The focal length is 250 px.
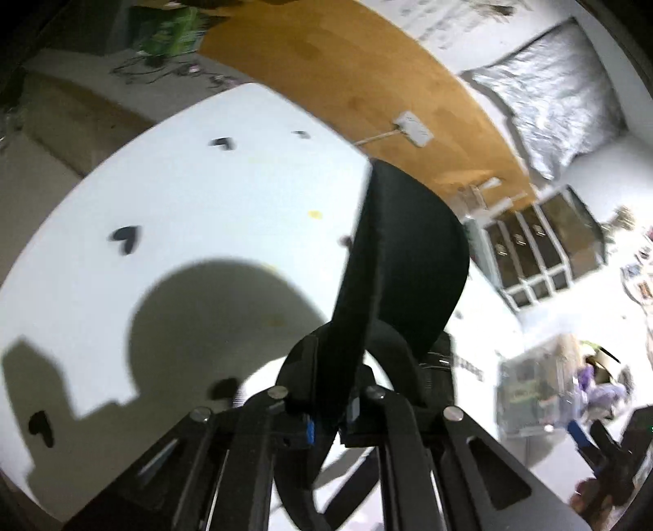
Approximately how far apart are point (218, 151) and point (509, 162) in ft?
3.936

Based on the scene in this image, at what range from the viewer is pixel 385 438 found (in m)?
0.058

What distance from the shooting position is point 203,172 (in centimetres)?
24.0

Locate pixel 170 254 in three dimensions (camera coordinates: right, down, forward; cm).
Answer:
(-13.4, -2.2, 18.8)

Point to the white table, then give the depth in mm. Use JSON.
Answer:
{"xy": [184, 204], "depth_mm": 212}

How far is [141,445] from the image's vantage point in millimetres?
114

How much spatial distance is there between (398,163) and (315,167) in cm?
81.8

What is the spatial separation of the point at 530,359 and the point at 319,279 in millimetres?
559

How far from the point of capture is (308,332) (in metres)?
0.240

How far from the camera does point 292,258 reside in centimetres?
26.6

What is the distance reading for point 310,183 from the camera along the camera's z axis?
0.338m

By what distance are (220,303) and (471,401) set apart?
0.450 metres

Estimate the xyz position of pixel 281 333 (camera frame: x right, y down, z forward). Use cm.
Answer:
(-3.9, 4.9, 22.3)

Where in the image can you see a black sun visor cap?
(400, 266)

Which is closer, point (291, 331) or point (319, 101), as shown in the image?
point (291, 331)

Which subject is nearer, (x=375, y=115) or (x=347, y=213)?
(x=347, y=213)

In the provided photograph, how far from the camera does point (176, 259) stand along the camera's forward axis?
0.623ft

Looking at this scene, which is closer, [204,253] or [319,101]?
[204,253]

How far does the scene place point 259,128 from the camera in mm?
328
